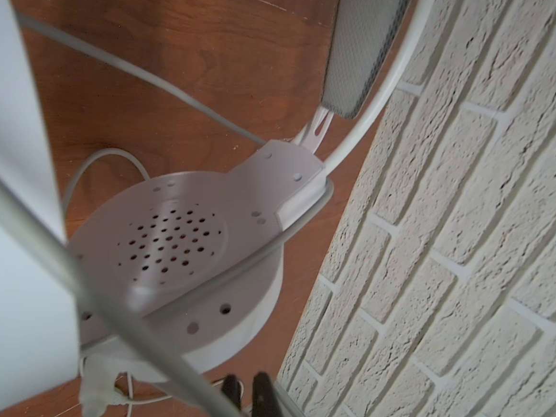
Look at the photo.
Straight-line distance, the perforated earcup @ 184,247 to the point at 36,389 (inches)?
2.9 in
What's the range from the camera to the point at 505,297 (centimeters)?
41.1 cm
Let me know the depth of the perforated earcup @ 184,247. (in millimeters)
136 mm
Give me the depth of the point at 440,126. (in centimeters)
42.9 cm
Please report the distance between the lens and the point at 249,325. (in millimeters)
120 mm
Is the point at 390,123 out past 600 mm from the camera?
No
